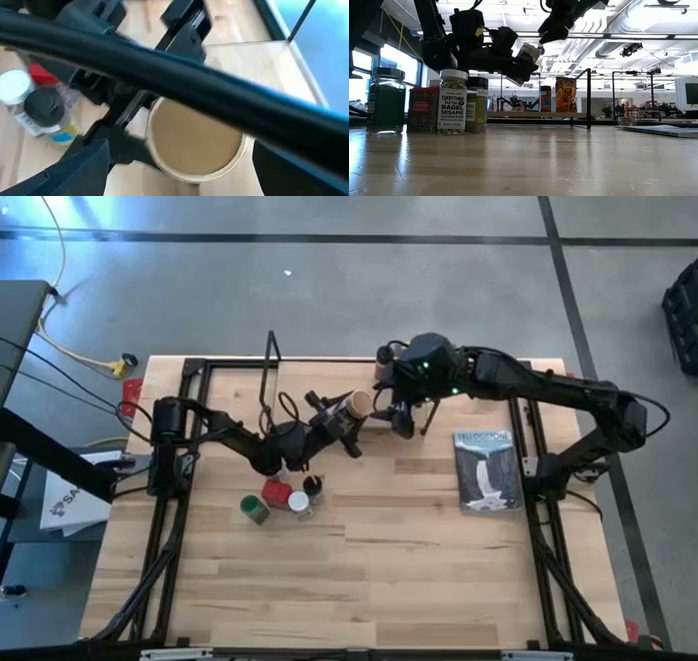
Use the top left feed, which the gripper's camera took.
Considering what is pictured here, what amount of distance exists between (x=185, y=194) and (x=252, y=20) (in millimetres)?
376

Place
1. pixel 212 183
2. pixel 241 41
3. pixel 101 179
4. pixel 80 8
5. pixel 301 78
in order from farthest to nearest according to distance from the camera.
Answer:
pixel 241 41 → pixel 301 78 → pixel 212 183 → pixel 80 8 → pixel 101 179

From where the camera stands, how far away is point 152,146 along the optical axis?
154 millimetres

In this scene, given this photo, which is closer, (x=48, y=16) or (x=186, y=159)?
(x=186, y=159)

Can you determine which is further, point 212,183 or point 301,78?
point 301,78

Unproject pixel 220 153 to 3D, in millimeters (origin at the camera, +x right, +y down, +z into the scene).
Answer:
(29, 36, 160)

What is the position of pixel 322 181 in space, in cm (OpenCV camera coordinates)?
(4.0, 2.3, 7.0)

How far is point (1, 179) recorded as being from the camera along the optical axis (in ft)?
1.075

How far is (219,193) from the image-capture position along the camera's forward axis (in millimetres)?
294

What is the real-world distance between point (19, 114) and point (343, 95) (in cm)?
161.0

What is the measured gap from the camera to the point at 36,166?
13.45 inches

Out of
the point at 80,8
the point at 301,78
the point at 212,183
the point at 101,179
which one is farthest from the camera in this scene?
the point at 301,78

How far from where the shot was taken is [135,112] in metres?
0.209

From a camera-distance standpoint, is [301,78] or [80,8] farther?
[301,78]

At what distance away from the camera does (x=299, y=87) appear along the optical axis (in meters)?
0.386

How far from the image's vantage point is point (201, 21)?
0.705 ft

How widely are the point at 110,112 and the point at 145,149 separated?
41mm

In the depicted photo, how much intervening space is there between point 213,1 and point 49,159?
0.449 m

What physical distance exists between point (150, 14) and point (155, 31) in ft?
0.168

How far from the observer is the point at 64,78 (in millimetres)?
166

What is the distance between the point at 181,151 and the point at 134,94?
0.210 feet

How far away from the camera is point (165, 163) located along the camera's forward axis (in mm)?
160

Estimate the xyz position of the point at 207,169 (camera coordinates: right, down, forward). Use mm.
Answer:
(21, 46, 161)
